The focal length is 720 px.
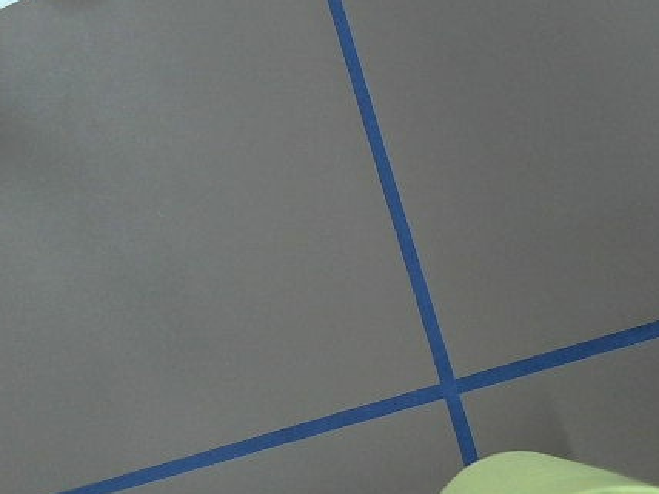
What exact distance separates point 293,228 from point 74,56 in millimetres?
229

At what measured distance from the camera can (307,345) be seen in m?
0.487

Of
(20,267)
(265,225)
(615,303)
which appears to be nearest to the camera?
(615,303)

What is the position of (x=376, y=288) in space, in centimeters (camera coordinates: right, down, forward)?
(3.2, 2.8, 48.0)

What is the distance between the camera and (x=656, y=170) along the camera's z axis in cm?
44.1

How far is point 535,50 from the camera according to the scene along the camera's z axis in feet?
1.555

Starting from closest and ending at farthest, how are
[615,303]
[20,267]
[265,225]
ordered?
[615,303] → [265,225] → [20,267]

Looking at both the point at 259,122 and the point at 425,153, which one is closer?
the point at 425,153

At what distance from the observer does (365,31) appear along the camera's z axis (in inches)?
20.06

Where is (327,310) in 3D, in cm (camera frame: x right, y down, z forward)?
(-0.1, 4.3, 48.7)

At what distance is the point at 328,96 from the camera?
51.0cm

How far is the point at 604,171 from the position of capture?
450mm

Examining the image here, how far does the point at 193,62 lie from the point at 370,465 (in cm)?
31.7

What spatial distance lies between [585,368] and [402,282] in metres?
0.129

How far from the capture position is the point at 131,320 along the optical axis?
1.724 ft

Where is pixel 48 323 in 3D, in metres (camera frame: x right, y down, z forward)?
(-0.206, 0.057, 0.544)

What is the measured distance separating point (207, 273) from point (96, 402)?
123mm

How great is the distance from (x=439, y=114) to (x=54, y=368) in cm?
33.2

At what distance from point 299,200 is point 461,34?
16.0cm

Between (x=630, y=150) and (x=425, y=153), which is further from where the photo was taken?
(x=425, y=153)

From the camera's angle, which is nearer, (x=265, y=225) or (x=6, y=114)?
(x=265, y=225)

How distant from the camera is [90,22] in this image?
57.3 centimetres

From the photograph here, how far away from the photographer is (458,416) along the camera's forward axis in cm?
45.2
